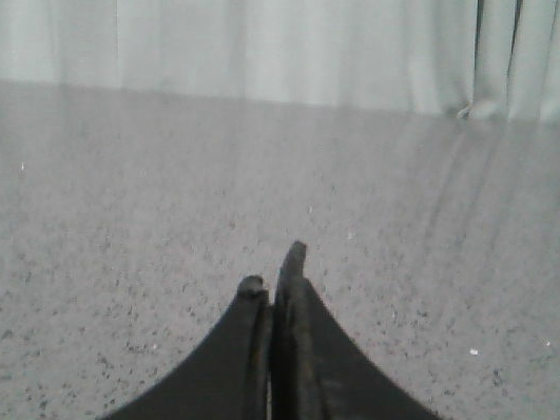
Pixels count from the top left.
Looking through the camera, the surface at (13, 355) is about 23.9 cm away.
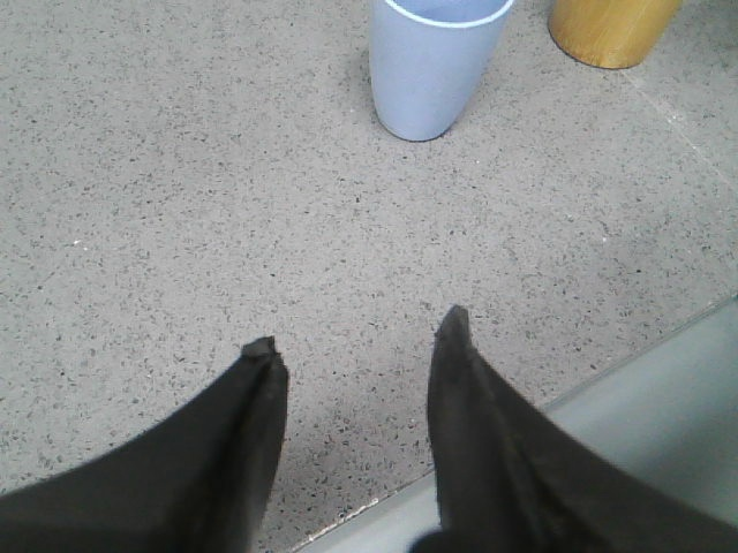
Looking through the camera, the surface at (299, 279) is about 32.6 cm away.
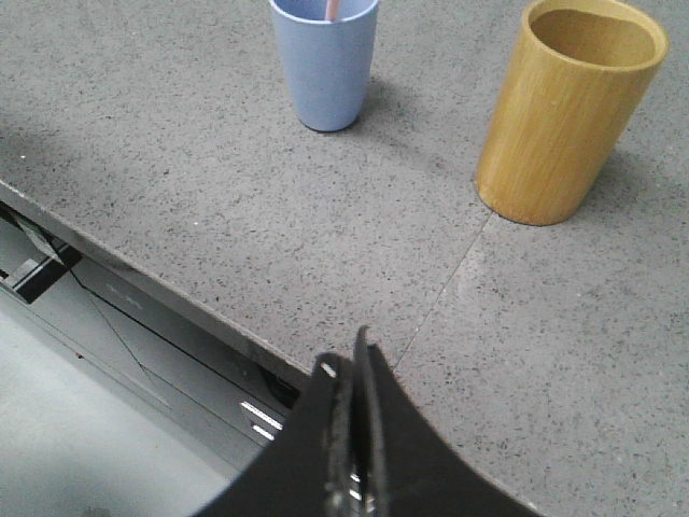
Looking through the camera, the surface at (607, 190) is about 40.7 cm away.
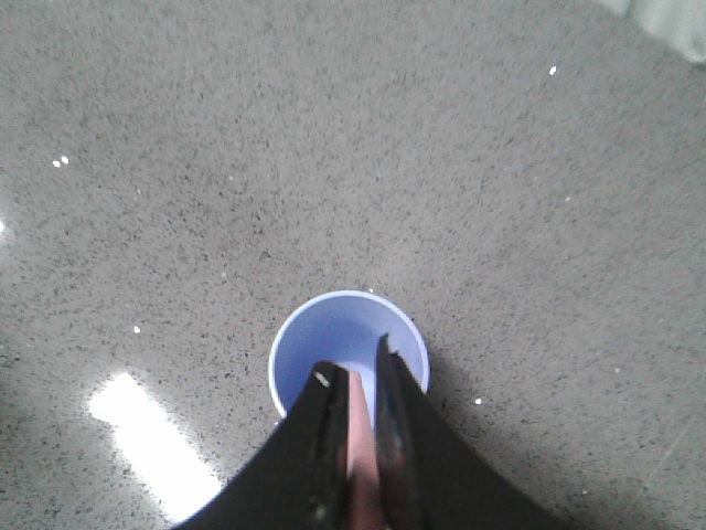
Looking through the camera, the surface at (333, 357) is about 34.4 cm away.
